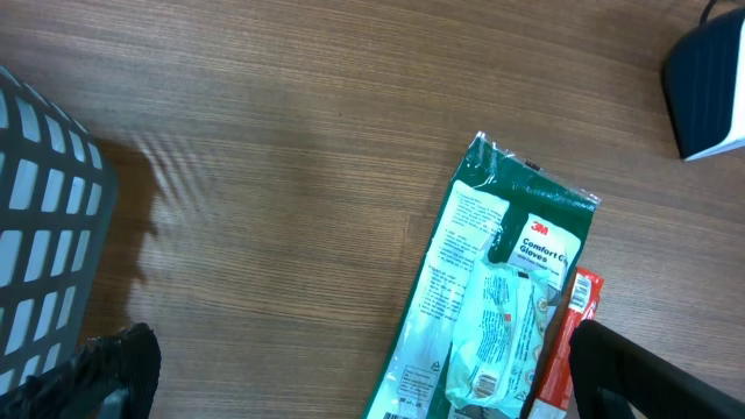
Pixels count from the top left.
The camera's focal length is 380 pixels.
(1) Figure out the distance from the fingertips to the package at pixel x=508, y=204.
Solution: Estimated at 10.3 in.
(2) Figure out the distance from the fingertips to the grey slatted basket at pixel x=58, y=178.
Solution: Estimated at 8.2 in.
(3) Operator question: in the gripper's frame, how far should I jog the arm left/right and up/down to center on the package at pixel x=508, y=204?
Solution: You'd move 4.6 in to the right and 2.6 in down.
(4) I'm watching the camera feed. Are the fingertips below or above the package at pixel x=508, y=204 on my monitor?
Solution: In the frame, the fingertips are below the package at pixel x=508, y=204.
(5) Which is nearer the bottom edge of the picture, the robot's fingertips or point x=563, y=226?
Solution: The robot's fingertips are nearer the bottom of the picture than point x=563, y=226.
